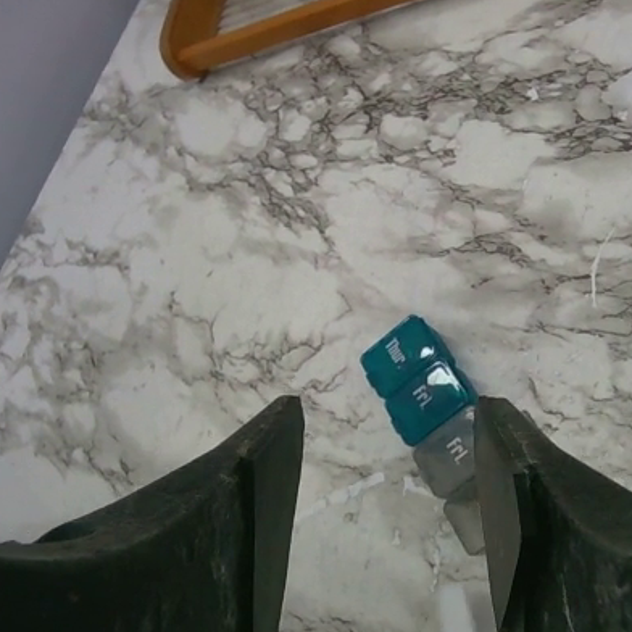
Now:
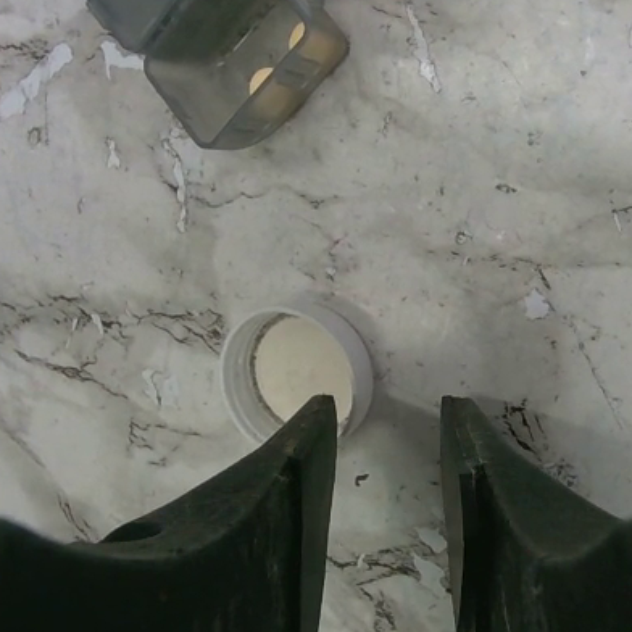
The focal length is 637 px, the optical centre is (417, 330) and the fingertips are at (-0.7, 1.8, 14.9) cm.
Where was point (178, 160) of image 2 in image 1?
[437, 549]
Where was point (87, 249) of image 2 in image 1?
[365, 590]
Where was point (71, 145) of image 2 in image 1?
[371, 527]
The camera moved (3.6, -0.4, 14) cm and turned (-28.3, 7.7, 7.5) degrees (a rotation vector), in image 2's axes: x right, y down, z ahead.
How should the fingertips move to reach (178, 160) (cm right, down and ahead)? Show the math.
In image 1: (437, 549)
Lens distortion: small
Without the rotation = (437, 549) rotated by (28.3, -7.7, -7.5) degrees = (357, 227)
Shift in x = 357 - 178 = 179 px
Pixels from centre = 357 - 417 = -60 px
Depth = (focal length · move right - pixels from centre · move ahead) / shift = (637 · 3.6 - (-60) · 14) / 179 = (2293.2 - (-840)) / 179 = 3133.2 / 179 = 17.5 cm
Right of the camera = (x - centre x) · depth / focal length = (178 - 417) · 17.5 / 637 = -6.6 cm
Down from the camera = (y - centre y) · depth / focal length = (160 - 330) · 17.5 / 637 = -4.7 cm
From the fingertips = (right, down, depth) - fingertips = (-6.6, -4.7, 17.5) - (-0.7, 1.8, 14.9) = (-5.9, -6.5, 2.6) cm
Between the fingers? no
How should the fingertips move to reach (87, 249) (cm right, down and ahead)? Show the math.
In image 1: (365, 590)
Lens distortion: small
Without the rotation = (365, 590) rotated by (28.3, -7.7, -7.5) degrees = (295, 274)
Shift in x = 295 - 87 = 208 px
Pixels from centre = 295 - 417 = -122 px
Depth = (focal length · move right - pixels from centre · move ahead) / shift = (637 · 3.6 - (-122) · 14) / 208 = (2293.2 - (-1708)) / 208 = 4001.2 / 208 = 19.2 cm
Right of the camera = (x - centre x) · depth / focal length = (87 - 417) · 19.2 / 637 = -9.9 cm
Down from the camera = (y - centre y) · depth / focal length = (249 - 330) · 19.2 / 637 = -2.4 cm
From the fingertips = (right, down, depth) - fingertips = (-9.9, -2.4, 19.2) - (-0.7, 1.8, 14.9) = (-9.2, -4.2, 4.3) cm
Between the fingers? no
